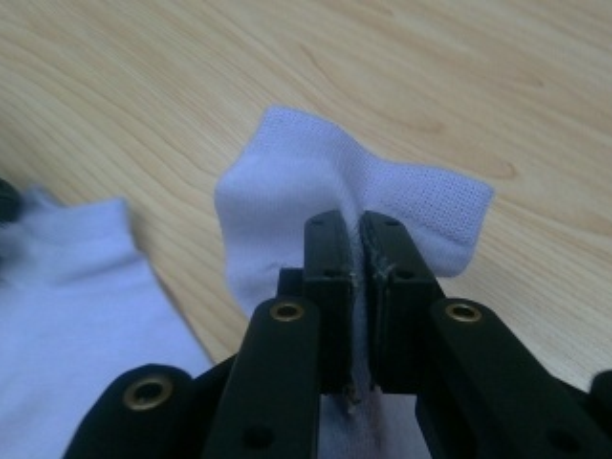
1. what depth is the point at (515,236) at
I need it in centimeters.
roughly 18.4 cm
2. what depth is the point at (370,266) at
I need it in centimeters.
roughly 8.6 cm
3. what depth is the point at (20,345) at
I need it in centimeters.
roughly 16.5 cm
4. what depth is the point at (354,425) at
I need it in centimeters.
roughly 8.4 cm
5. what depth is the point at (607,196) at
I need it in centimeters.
roughly 19.1 cm
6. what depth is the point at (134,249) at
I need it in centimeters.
roughly 17.5 cm
